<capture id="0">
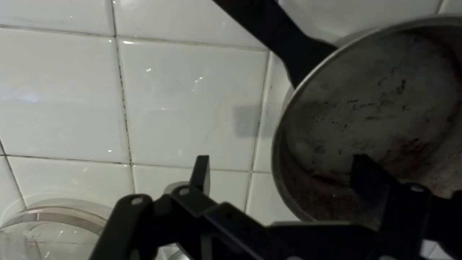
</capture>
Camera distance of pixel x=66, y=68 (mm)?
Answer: 200
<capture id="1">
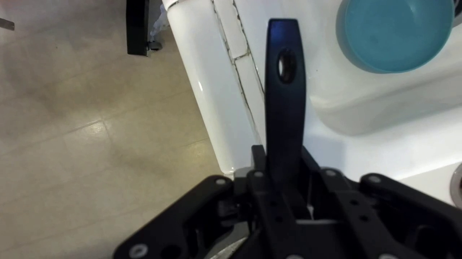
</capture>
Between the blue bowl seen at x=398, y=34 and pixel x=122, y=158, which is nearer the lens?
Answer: blue bowl seen at x=398, y=34
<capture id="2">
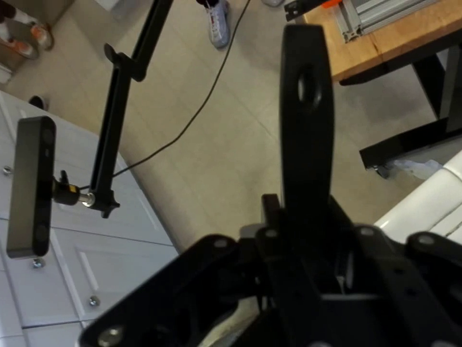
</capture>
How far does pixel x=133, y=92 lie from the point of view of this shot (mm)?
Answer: 2118
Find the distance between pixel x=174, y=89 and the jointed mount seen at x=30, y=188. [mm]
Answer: 1628
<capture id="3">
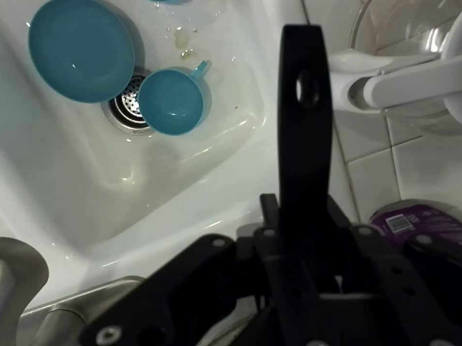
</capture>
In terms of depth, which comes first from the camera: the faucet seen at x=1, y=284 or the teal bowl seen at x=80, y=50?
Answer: faucet
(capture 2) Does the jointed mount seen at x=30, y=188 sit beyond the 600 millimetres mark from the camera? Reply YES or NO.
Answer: NO.
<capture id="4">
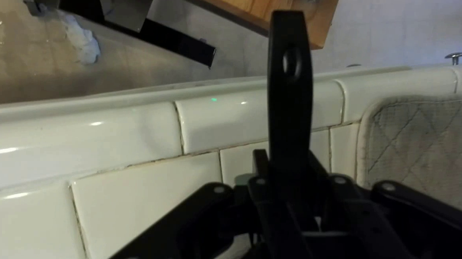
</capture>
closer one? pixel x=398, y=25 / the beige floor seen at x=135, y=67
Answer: beige floor seen at x=135, y=67
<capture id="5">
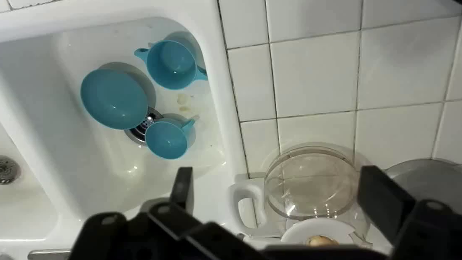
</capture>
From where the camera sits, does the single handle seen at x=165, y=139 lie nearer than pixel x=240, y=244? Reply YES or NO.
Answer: NO.
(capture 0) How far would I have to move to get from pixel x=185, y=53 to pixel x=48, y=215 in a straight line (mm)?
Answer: 197
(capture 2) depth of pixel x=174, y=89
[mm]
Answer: 1964
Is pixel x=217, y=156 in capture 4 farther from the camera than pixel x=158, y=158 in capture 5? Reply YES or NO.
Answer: NO.
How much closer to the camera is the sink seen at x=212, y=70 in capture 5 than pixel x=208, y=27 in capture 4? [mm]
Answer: 695
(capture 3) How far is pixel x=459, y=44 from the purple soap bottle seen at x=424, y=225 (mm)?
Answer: 223
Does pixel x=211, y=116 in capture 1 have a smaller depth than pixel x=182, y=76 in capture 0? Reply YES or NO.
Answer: NO.
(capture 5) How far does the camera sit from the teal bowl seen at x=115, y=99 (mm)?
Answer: 684
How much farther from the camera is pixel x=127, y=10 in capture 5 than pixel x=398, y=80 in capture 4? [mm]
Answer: 105
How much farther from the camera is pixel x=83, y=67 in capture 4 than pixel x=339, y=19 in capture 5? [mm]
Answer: 641
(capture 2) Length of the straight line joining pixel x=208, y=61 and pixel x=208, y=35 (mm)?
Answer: 158
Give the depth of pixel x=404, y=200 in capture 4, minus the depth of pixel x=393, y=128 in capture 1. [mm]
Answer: -151
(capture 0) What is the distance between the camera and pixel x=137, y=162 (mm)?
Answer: 244
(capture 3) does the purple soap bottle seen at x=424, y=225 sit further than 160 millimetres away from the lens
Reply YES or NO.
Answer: YES.
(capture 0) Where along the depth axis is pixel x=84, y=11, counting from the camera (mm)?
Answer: 181
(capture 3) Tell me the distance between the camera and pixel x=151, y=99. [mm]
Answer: 550
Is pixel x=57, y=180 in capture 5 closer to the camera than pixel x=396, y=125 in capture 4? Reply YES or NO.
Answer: NO.
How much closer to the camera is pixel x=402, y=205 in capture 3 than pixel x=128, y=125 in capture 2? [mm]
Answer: 1643
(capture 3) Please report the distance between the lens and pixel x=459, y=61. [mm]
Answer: 225
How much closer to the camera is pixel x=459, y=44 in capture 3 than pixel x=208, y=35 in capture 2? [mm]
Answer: 1711
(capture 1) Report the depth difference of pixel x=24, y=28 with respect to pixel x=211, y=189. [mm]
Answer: 1077
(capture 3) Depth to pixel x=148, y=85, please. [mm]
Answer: 534
